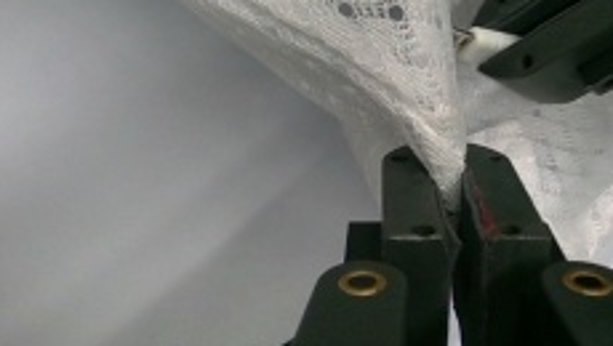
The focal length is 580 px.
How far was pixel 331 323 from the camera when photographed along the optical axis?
63 mm

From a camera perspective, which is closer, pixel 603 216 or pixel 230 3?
pixel 230 3

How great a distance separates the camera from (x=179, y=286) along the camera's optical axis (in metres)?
0.136

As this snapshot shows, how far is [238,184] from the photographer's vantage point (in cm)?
14.4

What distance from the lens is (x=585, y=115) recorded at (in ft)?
0.504

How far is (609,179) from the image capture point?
0.149m

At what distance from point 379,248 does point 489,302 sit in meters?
0.017

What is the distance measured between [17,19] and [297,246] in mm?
90

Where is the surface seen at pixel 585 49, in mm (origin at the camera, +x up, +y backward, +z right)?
(25, -109, 56)

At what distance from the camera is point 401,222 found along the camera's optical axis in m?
0.078

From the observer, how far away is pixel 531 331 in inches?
2.82

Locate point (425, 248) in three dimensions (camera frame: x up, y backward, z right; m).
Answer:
(-0.010, -0.074, 0.015)

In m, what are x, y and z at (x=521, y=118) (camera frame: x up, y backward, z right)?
(0.014, -0.144, 0.056)

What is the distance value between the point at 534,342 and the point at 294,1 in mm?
60

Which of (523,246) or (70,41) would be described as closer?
(523,246)

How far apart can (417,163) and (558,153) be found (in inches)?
2.90

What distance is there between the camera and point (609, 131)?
154 mm

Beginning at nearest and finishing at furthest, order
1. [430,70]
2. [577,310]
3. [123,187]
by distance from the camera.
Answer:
[577,310]
[430,70]
[123,187]

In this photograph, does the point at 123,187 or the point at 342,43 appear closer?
the point at 342,43

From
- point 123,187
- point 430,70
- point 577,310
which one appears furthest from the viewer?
point 123,187

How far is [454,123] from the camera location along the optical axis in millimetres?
88

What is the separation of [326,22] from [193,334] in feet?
0.258

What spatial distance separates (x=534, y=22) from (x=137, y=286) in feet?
0.342
